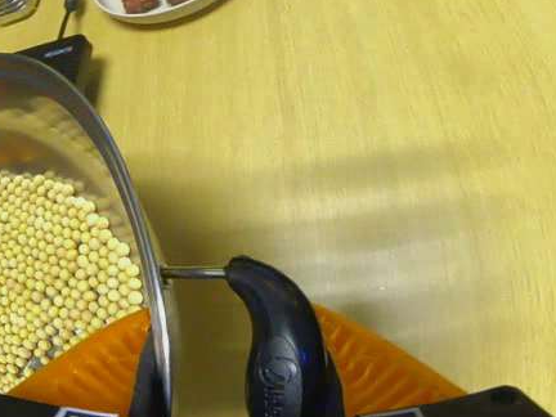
the spot at (462,415) distance from viewpoint (millimeters)	71
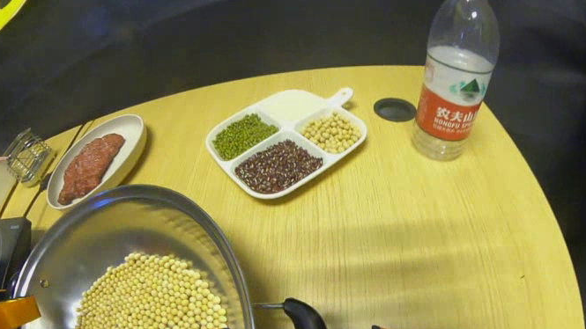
the spot at (297,211) distance from viewpoint (millimeters)	257
